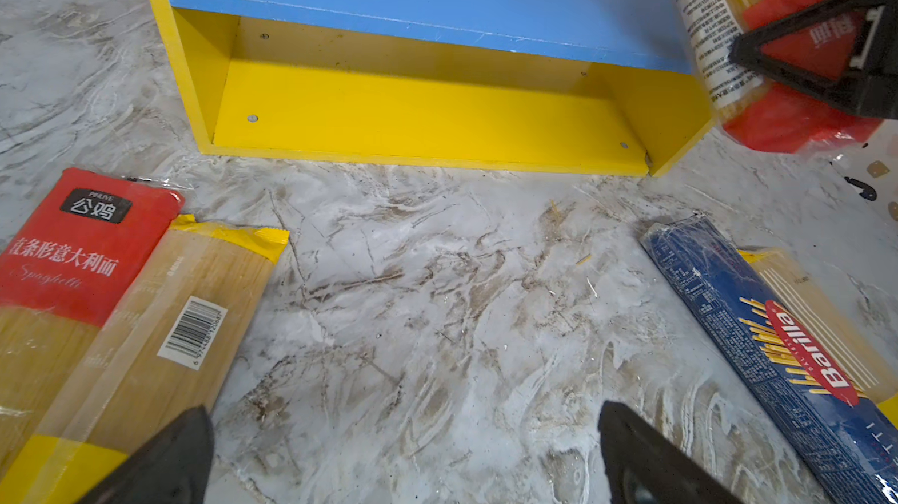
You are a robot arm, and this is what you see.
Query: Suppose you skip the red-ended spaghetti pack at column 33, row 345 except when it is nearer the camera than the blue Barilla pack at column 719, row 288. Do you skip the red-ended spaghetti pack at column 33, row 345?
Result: no
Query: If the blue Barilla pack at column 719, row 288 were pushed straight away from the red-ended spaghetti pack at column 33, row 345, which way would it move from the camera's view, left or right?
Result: right
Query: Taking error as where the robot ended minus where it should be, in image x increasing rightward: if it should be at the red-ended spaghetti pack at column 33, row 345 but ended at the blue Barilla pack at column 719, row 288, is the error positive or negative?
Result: positive
